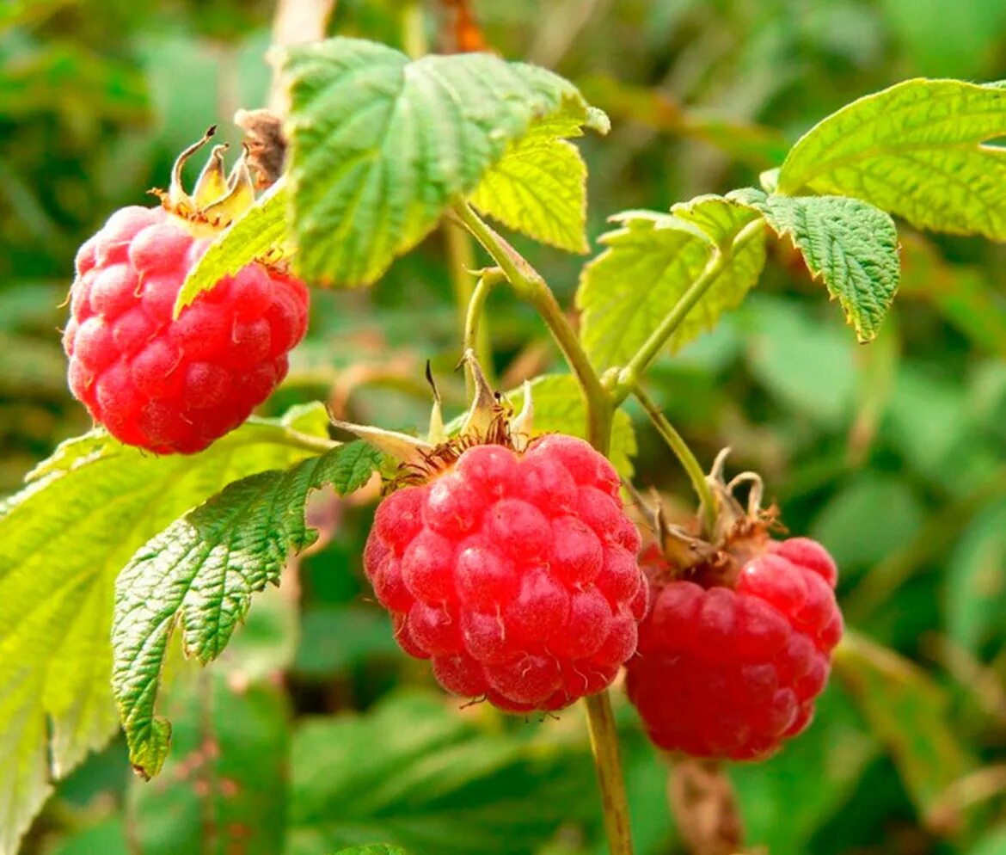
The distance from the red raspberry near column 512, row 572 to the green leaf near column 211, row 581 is 0.02 m.
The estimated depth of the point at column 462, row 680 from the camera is 0.16 m.
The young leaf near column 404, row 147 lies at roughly 0.14 m from the camera.
